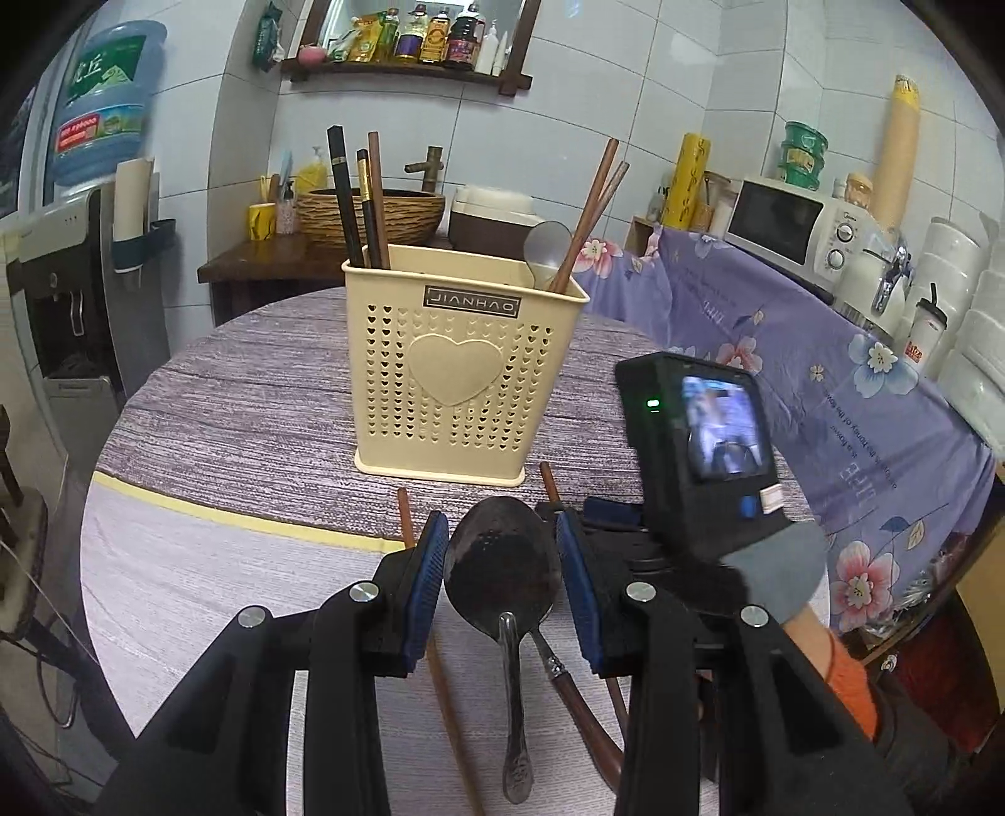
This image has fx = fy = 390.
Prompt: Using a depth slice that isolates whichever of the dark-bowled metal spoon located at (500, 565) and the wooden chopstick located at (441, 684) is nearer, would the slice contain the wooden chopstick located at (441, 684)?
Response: no

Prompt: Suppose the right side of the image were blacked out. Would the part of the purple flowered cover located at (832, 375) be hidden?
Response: yes

